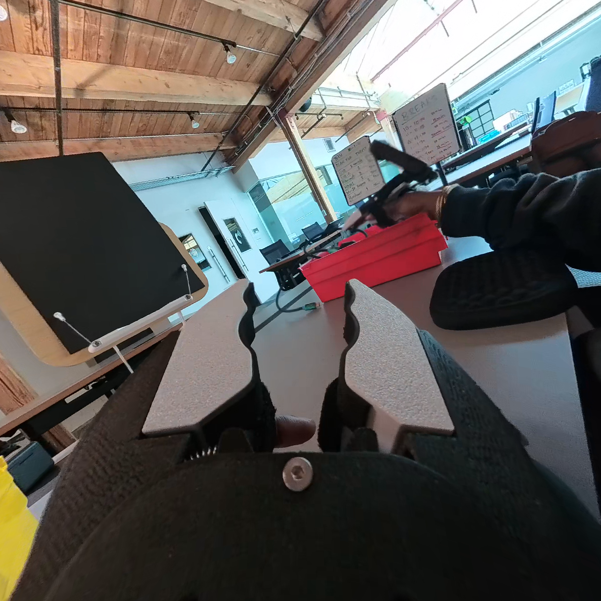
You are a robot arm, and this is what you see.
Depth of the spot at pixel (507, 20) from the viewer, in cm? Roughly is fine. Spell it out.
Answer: Four hundred sixteen centimetres.
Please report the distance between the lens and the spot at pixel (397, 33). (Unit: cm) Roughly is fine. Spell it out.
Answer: Four hundred twenty-four centimetres.
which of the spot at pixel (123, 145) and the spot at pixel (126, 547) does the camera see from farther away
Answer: The spot at pixel (123, 145).
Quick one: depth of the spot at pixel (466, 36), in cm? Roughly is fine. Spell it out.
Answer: Four hundred forty-seven centimetres.
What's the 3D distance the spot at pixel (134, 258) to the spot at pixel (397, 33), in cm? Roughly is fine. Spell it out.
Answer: Six hundred six centimetres.
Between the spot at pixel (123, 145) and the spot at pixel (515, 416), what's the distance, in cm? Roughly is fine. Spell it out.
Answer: Five hundred twenty-six centimetres.
